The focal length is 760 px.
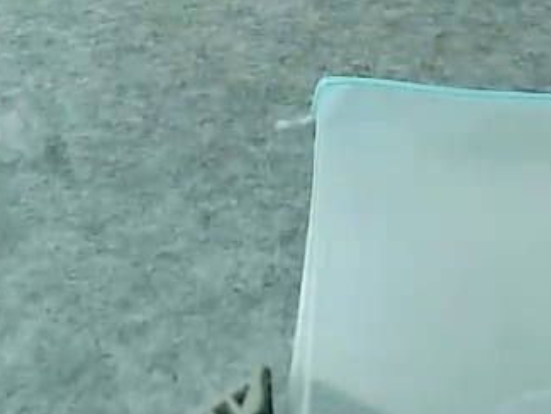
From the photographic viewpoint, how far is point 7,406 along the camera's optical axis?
0.722ft

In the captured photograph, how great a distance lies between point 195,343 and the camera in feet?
0.75

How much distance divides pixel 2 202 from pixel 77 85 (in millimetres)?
63

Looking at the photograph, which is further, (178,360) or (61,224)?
(61,224)

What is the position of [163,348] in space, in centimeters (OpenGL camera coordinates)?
(-3.3, -4.2, -22.8)

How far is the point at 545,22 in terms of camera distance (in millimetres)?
322

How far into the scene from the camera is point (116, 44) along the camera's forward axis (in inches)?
13.03

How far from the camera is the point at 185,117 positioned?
0.30 m

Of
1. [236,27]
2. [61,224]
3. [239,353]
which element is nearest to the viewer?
[239,353]

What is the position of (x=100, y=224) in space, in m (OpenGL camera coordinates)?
(-0.058, -0.006, -0.264)

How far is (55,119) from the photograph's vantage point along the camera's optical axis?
0.30 meters

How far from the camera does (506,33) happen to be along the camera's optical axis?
0.32 metres

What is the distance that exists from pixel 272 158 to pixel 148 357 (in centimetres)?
8.8

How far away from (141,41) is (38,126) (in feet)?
0.20

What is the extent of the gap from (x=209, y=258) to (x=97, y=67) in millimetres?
114

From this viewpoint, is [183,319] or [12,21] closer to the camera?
[183,319]

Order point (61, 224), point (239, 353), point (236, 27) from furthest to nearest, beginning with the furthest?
point (236, 27)
point (61, 224)
point (239, 353)

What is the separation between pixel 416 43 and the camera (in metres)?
0.32

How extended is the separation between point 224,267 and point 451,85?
0.391 feet

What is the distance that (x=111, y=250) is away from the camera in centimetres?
25.6

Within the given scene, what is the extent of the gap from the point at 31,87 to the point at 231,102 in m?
0.08

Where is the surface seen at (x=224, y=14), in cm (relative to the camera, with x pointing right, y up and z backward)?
(-2.1, 8.2, -34.0)

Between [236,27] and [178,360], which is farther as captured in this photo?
[236,27]
